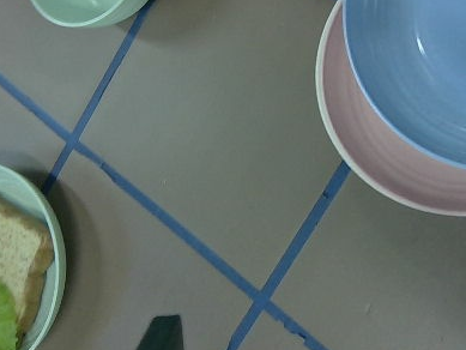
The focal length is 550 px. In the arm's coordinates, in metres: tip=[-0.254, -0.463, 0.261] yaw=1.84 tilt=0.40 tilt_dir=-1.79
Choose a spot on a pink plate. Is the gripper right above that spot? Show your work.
Pink plate: pixel (427, 183)
Spot straight below the gripper: (451, 227)
Error right in the image ≈ -0.012 m
Error up in the image ≈ 0.033 m
Image right, in the arm's axes = (cos(yaw), sin(yaw)) = (cos(1.84), sin(1.84)) = (-0.266, 0.964)
Image up, in the arm's axes = (-sin(yaw), cos(yaw)) = (-0.964, -0.266)
Move = error right * image right + error up * image up = -0.012 * (-0.266, 0.964) + 0.033 * (-0.964, -0.266) = (-0.029, -0.020) m
New position = tip + move = (-0.254, -0.463) + (-0.029, -0.020) = (-0.283, -0.483) m
Length of the move = sqrt((-0.029)^2 + (-0.020)^2) = 0.035 m
Lined up (within 0.02 m)? 0.035 >= 0.02, so no
